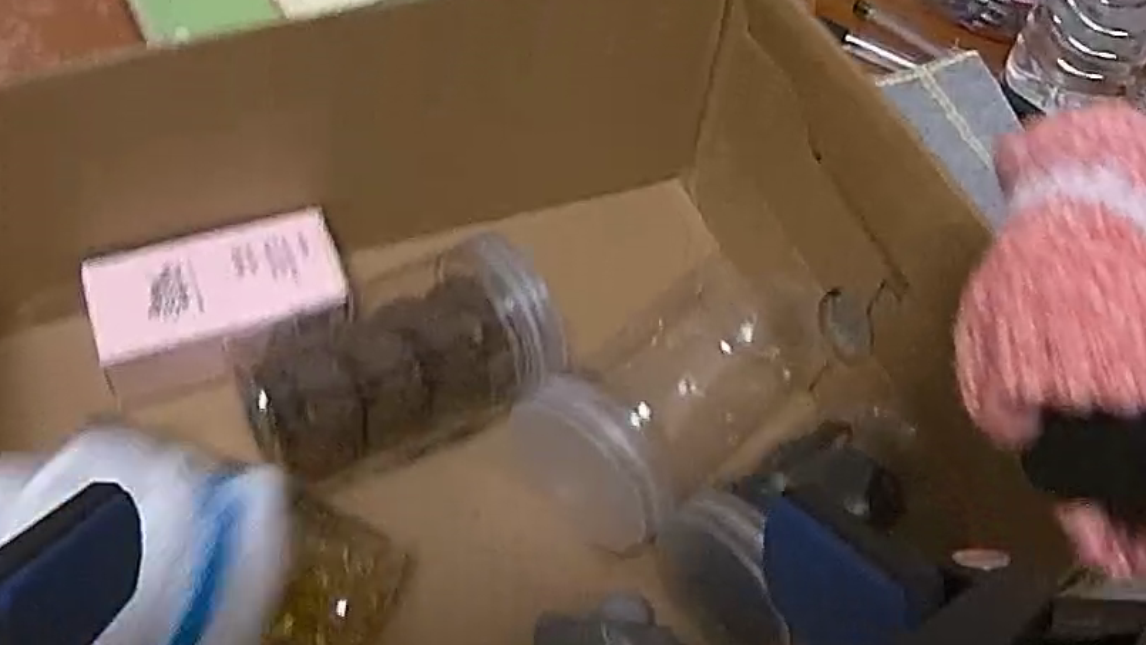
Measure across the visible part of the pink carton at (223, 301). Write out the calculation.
True size ≈ 8.0 cm
Opposite edges: (94, 335), (343, 271)
Size in the image = √((343 - 94)² + (335 - 271)²) = 257 px
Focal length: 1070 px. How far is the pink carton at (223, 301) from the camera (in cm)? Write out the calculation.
Depth = focal length · true size / size in the image = 1070 · 8.0 / 257 = 33.3 cm
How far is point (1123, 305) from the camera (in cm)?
14.6
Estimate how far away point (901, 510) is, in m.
0.289
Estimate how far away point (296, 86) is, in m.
0.307
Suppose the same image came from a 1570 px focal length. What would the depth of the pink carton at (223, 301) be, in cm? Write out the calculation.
Depth = focal length · true size / size in the image = 1570 · 8.0 / 257 = 48.9 cm
